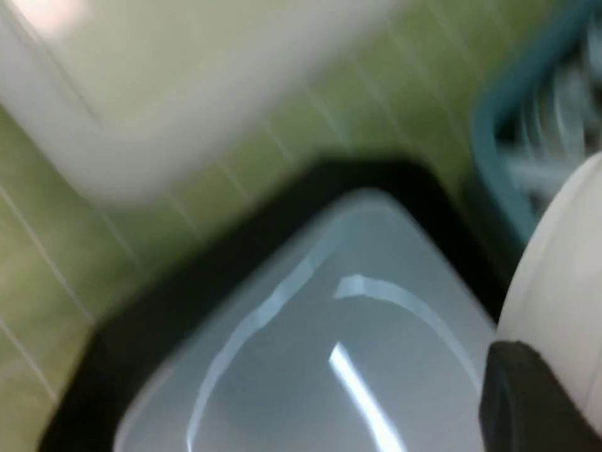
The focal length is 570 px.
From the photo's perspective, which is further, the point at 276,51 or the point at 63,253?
the point at 63,253

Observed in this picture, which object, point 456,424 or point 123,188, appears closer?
point 123,188

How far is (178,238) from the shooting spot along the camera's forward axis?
36.5cm

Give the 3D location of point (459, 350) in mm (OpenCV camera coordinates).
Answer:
(110, 86, 387)

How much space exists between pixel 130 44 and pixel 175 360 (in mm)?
200

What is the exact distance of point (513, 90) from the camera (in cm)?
32.1

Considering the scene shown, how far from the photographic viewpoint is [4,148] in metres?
0.353

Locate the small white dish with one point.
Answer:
[599, 269]

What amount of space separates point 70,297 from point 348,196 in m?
0.182

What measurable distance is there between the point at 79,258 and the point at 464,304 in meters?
0.251

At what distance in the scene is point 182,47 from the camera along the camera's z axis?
37.6cm

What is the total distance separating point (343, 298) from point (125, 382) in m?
0.146

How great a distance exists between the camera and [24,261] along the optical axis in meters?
0.348

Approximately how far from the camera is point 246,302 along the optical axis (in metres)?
0.363

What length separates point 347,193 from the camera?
0.375m

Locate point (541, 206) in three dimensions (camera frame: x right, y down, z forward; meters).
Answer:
(0.160, -0.013, 0.372)

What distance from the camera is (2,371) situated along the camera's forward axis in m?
0.339

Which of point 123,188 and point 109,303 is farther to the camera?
point 109,303
